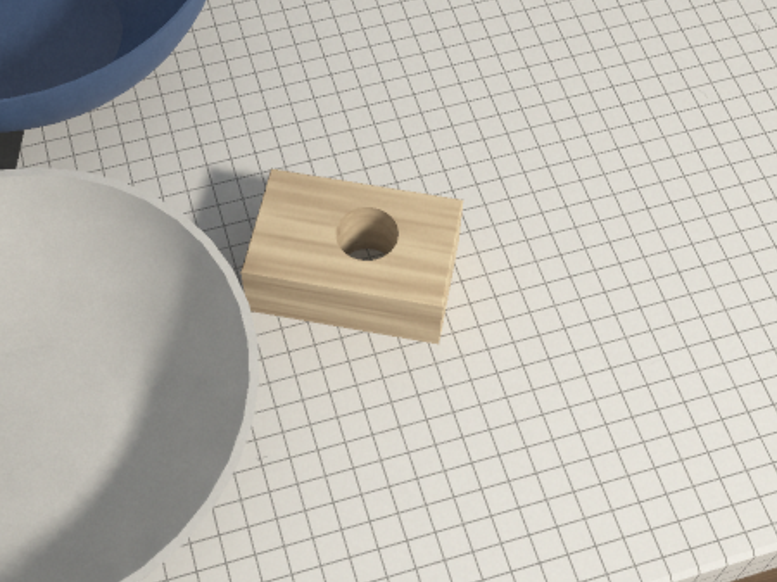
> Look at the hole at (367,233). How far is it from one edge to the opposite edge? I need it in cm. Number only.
2.1
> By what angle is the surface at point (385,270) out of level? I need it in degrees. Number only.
0
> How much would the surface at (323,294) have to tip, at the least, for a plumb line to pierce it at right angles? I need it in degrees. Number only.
89
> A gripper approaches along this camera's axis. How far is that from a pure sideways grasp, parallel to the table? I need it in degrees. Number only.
60
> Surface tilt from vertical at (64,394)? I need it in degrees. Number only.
90
